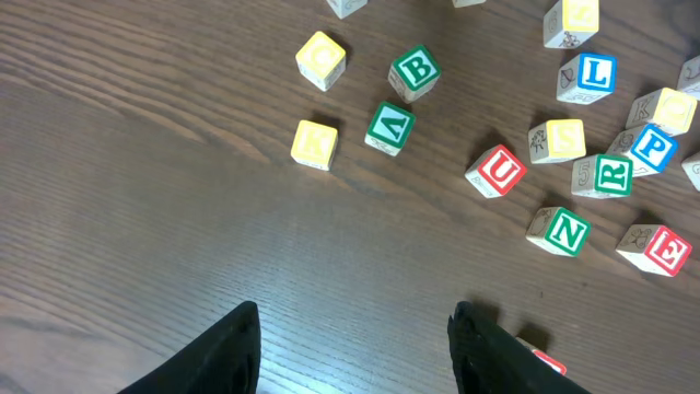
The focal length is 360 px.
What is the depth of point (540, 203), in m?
0.306
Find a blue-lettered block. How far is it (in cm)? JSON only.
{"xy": [586, 81], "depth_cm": 28.2}
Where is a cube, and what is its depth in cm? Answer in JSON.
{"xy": [417, 71], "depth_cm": 28.1}
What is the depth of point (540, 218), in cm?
29.5
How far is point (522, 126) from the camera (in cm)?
31.0
